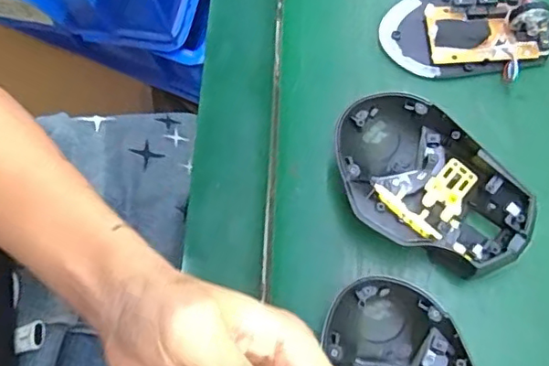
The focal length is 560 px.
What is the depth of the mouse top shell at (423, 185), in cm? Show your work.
Edges: (345, 111), (508, 264)
Real size ≈ 12.9 cm
Size in the image = √((508 − 345)² + (264 − 111)²) = 224 px
Depth = focal length × real size ÷ size in the image = 560 × 12.9 ÷ 224 = 32.2 cm
